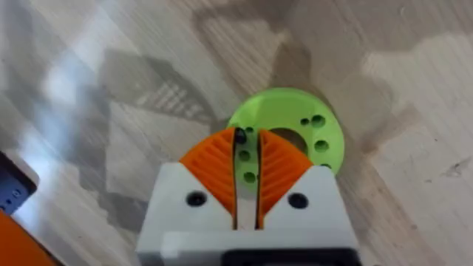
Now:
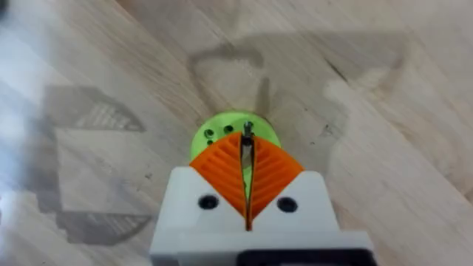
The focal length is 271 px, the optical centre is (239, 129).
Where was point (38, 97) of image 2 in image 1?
[95, 61]
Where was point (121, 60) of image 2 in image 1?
[205, 31]
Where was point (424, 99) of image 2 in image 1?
out of view
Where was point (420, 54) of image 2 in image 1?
out of view
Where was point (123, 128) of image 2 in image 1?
[192, 118]
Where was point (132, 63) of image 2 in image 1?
[219, 37]
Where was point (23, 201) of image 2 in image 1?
[64, 172]
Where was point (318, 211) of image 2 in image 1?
on the gripper
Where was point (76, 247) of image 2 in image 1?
[115, 229]
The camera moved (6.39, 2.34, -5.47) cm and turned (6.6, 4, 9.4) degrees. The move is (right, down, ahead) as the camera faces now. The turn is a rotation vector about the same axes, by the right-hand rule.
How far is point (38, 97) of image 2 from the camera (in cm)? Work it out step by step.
Same point in image 1: (95, 61)
Lens distortion: small
Without the rotation = (95, 61) rotated by (-6.6, -4, -9.4) degrees = (66, 117)
Shift in x = 66 - 38 = 28 px
Pixels from centre = 66 - 239 = -173 px
Depth = (focal length · move right - pixels from centre · move ahead) / shift = (271 · 6.39 - (-173) · (-5.47)) / 28 = (1731.69 - 946.31) / 28 = 785.38 / 28 = 28.0 cm
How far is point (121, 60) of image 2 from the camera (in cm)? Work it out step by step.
Same point in image 1: (205, 31)
Lens distortion: small
Without the rotation = (205, 31) rotated by (-6.6, -4, -9.4) degrees = (174, 72)
Shift in x = 174 - 121 = 53 px
Pixels from centre = 174 - 239 = -65 px
Depth = (focal length · move right - pixels from centre · move ahead) / shift = (271 · 6.39 - (-65) · (-5.47)) / 53 = (1731.69 - 355.55) / 53 = 1376.14 / 53 = 26.0 cm
